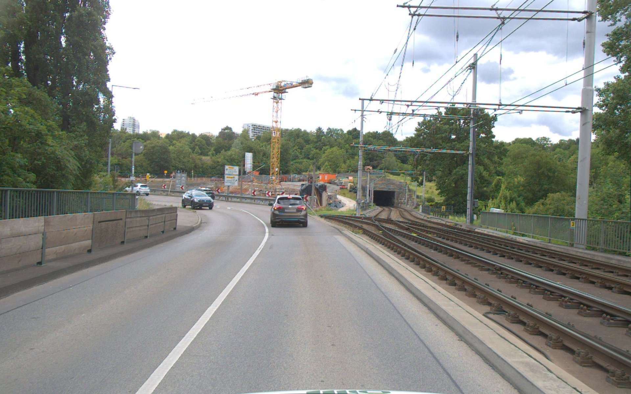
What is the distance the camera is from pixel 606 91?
118ft

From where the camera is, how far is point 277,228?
80.8 feet

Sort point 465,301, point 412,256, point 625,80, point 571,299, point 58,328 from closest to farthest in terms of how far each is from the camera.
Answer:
1. point 58,328
2. point 465,301
3. point 571,299
4. point 412,256
5. point 625,80

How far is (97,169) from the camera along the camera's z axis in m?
27.2

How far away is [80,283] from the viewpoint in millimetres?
8702

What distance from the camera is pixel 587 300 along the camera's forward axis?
8.13 m

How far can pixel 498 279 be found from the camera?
1089cm

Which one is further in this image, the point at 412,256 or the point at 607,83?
the point at 607,83

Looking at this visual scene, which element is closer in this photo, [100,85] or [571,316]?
[571,316]

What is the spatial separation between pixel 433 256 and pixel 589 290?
4860 millimetres

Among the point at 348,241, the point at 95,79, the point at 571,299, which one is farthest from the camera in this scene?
the point at 95,79

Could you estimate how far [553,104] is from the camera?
1953 cm

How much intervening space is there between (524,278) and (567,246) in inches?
347

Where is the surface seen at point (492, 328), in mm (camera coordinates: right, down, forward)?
(1866, 1398, 5776)

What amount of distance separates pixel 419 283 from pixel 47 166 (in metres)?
17.0

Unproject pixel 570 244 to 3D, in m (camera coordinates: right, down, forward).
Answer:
(8.97, 1.73, 19.04)

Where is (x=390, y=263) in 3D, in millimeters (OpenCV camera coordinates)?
(1500, 1432, 11408)

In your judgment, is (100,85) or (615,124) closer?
(100,85)

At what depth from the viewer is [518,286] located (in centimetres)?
1010

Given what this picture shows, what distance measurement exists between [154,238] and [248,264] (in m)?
5.40

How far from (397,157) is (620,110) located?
19985 mm

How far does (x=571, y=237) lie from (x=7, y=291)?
2011cm

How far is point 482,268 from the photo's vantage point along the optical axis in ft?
40.8
